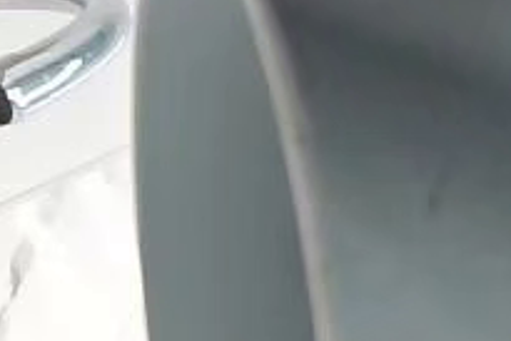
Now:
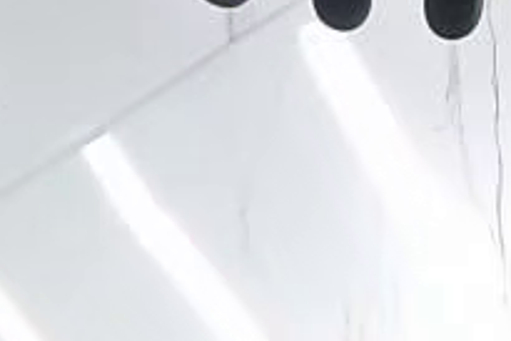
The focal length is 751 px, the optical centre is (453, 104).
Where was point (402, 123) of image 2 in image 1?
out of view
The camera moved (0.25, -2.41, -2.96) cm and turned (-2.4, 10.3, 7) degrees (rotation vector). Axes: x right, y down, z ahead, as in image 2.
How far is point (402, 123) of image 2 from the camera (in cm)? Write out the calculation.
Match in image 1: out of view, so can't triangulate
Depth by eye ≈ 74.4 cm
